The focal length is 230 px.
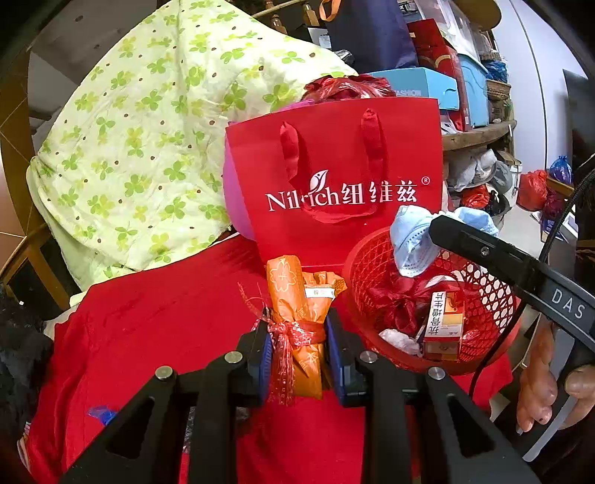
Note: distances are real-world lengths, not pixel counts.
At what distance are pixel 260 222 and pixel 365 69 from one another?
0.56m

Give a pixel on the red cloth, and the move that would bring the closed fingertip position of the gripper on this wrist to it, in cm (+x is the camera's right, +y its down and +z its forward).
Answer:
[167,317], offset (-32.5, 12.0, 36.3)

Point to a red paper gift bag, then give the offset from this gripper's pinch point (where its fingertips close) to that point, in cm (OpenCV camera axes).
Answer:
[334, 178], offset (6.0, -15.6, 21.5)

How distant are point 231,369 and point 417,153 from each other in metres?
0.35

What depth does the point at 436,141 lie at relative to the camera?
265 millimetres

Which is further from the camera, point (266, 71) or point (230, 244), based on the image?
point (230, 244)

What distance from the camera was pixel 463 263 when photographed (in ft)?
0.95

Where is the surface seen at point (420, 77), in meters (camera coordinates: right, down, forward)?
(0.300, -0.431, 0.363)

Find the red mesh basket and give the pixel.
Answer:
[487,302]

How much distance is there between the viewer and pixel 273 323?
0.325 ft

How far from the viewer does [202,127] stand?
0.68m

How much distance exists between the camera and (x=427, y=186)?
1.013 feet

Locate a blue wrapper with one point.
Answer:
(99, 413)

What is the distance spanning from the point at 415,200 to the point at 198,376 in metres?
0.37

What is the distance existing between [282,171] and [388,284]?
0.25 meters

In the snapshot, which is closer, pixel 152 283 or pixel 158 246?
pixel 152 283

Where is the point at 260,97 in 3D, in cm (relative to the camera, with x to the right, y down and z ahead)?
(-11.0, -46.9, 55.7)

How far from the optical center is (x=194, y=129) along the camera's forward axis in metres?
0.71

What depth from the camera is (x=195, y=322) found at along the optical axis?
0.45 meters

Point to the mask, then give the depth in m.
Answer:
(413, 238), 0.131 m

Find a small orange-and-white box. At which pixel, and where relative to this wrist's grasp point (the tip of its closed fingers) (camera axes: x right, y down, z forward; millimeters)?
(444, 324), offset (179, 48, 95)

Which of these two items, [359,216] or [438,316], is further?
[359,216]

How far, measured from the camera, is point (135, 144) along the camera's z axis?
721 millimetres
